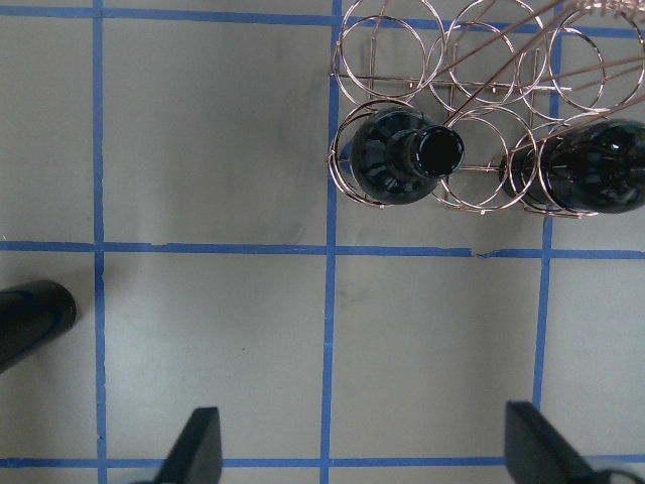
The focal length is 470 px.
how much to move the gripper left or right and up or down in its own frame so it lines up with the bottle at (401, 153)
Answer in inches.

right 1.3 in, then up 3.9 in

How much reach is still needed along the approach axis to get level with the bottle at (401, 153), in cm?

12.7 cm

